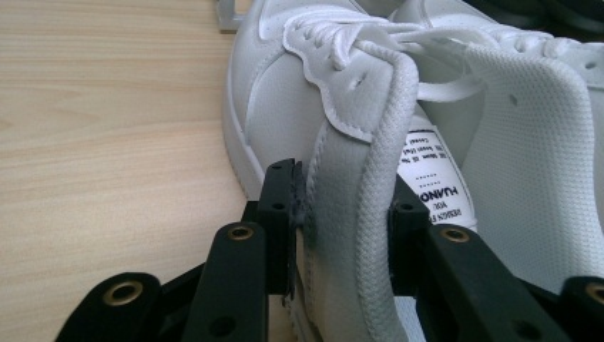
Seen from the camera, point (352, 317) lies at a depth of 0.080 meters.
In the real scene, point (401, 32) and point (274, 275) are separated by 0.117 meters, point to point.
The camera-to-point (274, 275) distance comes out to 0.078 meters.
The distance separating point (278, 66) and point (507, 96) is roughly 0.089 meters.
